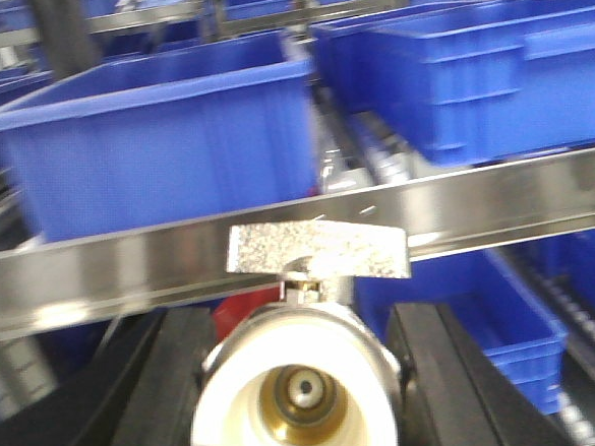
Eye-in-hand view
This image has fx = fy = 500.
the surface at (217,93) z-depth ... 0.513m
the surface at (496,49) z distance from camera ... 0.547m
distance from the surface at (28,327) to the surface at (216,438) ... 0.574m
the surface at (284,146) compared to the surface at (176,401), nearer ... The surface at (176,401)
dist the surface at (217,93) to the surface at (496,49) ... 0.309m
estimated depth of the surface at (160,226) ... 0.564m
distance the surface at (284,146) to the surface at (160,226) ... 0.165m
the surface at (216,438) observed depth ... 0.101m
